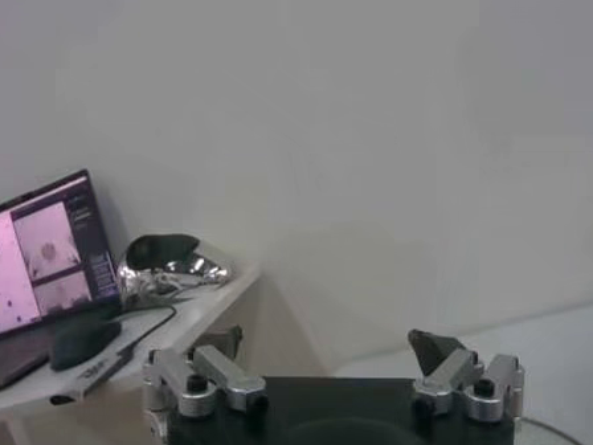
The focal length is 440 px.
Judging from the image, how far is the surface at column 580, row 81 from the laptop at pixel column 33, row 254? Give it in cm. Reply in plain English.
Measured in 3D, the distance from the surface at column 580, row 81 to the laptop at pixel column 33, row 254 is 95.5 cm.
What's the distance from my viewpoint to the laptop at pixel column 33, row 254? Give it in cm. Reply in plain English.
From the lens, the laptop at pixel column 33, row 254 is about 83.8 cm away.
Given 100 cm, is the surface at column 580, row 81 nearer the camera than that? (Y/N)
Y
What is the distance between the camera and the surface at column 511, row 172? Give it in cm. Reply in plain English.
The surface at column 511, row 172 sits 61.7 cm from the camera.
